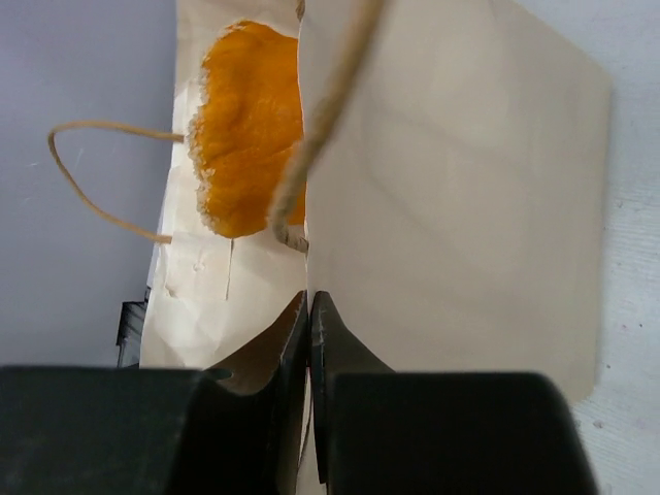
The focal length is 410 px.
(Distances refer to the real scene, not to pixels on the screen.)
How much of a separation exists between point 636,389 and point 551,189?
6.71 inches

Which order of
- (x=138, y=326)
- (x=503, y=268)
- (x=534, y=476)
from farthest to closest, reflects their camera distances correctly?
1. (x=138, y=326)
2. (x=503, y=268)
3. (x=534, y=476)

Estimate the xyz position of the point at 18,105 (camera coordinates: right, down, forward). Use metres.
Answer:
(-0.510, -0.242, 0.652)

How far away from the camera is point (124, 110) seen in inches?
30.28

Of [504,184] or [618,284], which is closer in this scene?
[504,184]

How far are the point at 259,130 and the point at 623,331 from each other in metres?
0.323

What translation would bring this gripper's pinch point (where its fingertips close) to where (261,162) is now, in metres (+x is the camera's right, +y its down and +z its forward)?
(-0.027, -0.060, 0.045)

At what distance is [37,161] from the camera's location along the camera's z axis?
0.687m

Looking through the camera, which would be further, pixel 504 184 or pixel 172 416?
pixel 504 184

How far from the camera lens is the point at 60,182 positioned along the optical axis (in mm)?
720

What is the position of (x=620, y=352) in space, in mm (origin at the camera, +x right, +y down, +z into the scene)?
(233, 79, 321)

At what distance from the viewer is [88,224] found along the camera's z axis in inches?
30.32

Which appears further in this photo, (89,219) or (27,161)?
(89,219)

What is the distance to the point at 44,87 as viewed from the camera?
0.671 m

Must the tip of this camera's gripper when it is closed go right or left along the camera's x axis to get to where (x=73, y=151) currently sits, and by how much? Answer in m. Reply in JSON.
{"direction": "left", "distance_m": 0.458}

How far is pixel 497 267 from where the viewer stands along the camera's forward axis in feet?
0.976

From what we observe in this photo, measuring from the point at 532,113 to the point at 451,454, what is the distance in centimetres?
33.7

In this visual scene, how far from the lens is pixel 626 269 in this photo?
0.323 meters

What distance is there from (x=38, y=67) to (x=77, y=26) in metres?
0.099

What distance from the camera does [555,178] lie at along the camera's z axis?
0.316m

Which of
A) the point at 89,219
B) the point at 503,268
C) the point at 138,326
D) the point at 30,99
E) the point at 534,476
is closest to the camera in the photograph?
the point at 534,476

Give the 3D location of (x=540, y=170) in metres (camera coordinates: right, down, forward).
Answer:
(0.164, -0.064, 0.311)

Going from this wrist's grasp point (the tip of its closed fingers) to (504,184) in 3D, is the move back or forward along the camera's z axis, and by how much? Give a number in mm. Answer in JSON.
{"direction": "forward", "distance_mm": 150}

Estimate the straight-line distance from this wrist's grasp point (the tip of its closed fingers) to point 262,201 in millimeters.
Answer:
71

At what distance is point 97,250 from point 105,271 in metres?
0.049

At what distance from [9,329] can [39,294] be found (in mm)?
74

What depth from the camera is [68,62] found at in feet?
2.253
